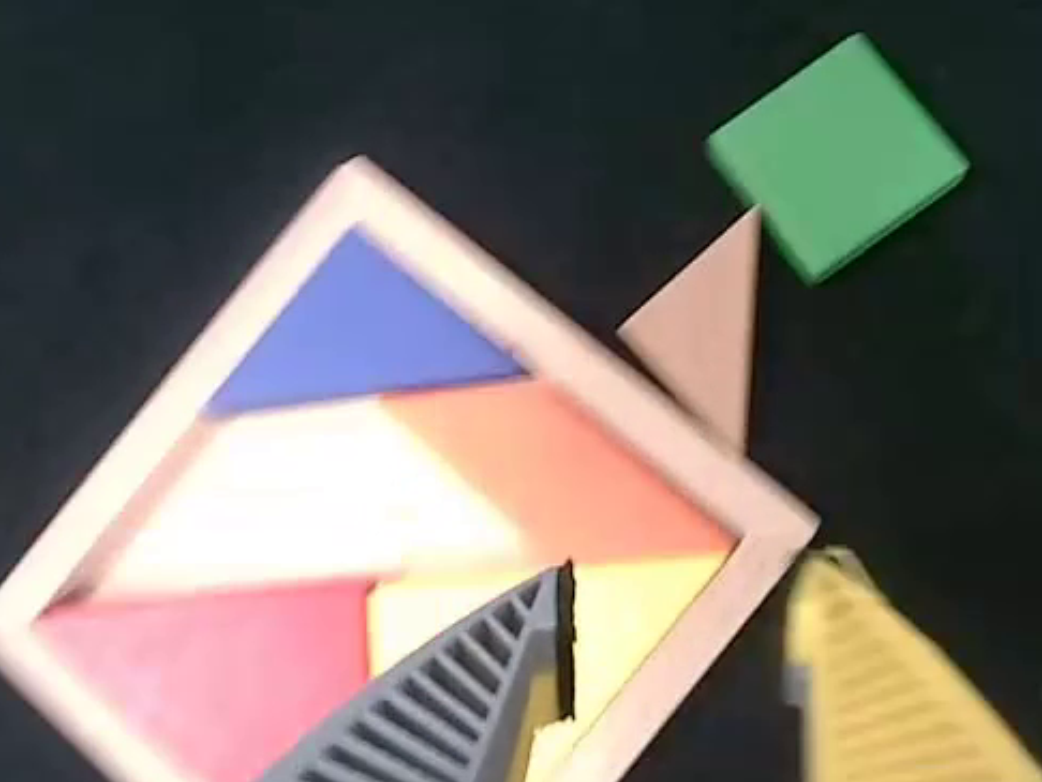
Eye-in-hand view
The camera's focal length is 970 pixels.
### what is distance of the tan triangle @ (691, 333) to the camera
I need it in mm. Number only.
190

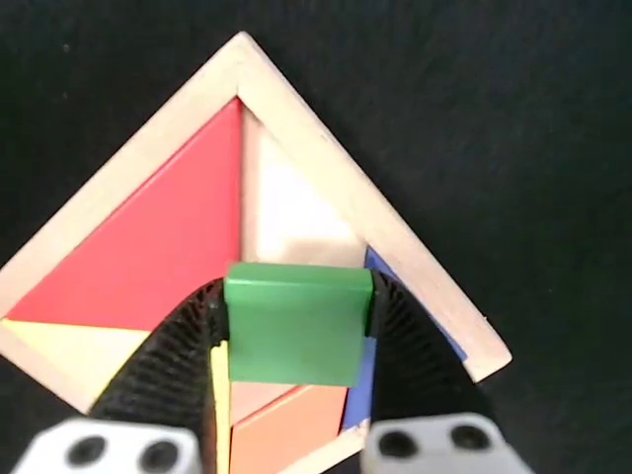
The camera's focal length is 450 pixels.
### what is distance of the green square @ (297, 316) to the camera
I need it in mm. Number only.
120

